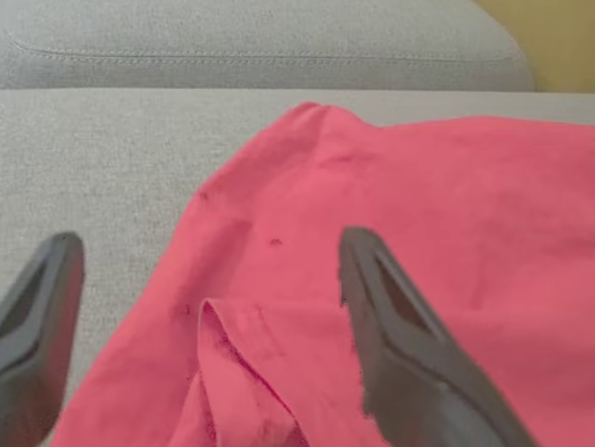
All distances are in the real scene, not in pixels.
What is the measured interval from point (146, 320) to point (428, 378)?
0.489 ft

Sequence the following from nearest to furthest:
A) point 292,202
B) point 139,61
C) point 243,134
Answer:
point 292,202 → point 243,134 → point 139,61

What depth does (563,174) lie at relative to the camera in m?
0.317

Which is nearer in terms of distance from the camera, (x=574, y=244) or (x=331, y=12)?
(x=574, y=244)

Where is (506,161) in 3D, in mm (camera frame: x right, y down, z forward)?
(100, -30, 328)

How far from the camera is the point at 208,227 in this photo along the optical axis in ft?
0.858

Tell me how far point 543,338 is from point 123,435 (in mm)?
134

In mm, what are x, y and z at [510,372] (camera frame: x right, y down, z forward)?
(66, 46, 215)

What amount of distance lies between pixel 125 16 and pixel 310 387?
0.484 meters

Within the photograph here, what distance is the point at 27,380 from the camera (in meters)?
0.075

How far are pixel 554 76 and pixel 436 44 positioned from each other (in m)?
0.165

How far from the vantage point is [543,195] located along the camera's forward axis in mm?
283

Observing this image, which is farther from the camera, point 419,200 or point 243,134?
point 243,134

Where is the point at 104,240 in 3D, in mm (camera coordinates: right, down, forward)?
(-84, 8, 272)

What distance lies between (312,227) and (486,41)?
18.86 inches

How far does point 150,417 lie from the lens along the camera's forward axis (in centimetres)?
19.4

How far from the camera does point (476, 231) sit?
0.275m

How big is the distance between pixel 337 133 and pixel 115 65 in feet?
1.010

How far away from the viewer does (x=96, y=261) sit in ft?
0.855

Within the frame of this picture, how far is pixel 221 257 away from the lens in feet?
0.857

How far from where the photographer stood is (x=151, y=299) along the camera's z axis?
0.222m

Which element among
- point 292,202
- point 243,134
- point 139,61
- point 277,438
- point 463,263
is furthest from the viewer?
point 139,61

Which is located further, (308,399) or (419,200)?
(419,200)
